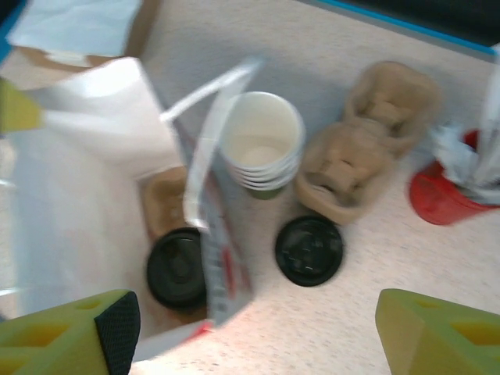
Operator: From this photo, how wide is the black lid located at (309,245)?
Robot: 8 cm
